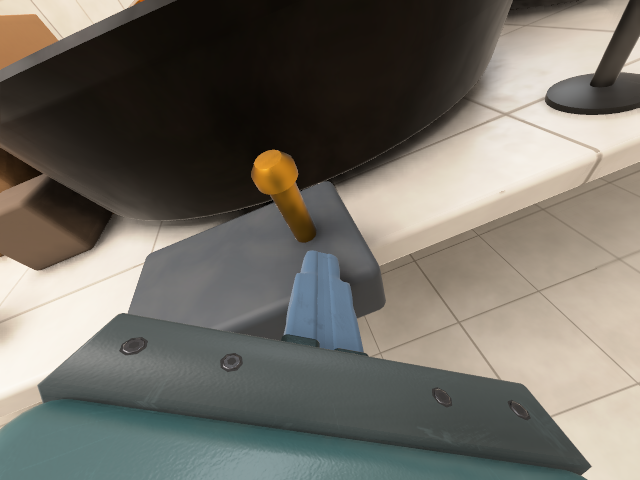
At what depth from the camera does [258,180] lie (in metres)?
0.13

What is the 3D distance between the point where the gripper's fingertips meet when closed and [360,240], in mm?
40

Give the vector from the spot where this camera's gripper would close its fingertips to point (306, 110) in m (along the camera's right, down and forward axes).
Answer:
(-0.014, -0.154, 0.106)

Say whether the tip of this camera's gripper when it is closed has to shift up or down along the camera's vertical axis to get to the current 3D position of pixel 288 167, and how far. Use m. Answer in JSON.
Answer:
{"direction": "up", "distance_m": 0.056}

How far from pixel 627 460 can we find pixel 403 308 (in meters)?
0.60

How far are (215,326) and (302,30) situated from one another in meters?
0.25

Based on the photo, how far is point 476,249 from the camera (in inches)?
40.18

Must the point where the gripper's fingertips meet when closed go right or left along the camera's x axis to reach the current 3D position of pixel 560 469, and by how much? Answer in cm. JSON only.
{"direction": "right", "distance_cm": 5.2}

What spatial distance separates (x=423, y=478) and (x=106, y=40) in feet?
0.94

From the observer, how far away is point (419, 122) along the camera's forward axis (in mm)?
344

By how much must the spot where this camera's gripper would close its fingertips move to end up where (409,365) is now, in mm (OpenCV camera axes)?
(25, 17, -87)

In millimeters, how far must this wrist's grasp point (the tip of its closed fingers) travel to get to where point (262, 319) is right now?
52

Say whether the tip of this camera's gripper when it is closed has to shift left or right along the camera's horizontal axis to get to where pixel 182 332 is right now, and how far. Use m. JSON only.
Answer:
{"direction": "left", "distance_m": 0.032}

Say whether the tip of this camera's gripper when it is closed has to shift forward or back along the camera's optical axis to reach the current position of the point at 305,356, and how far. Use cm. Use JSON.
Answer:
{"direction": "back", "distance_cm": 9.2}

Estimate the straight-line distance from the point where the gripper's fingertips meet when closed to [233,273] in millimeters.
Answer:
75

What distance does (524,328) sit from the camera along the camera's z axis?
2.606 feet

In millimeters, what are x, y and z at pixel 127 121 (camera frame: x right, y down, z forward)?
(-190, -117, 239)

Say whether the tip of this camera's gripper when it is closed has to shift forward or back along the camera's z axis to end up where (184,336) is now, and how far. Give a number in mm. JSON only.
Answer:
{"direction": "back", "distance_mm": 95}

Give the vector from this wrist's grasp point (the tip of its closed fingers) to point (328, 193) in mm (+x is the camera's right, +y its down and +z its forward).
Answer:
(8, -58, 67)

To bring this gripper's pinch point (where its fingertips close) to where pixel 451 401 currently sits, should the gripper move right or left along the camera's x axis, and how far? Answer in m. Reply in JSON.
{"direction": "right", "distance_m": 0.032}
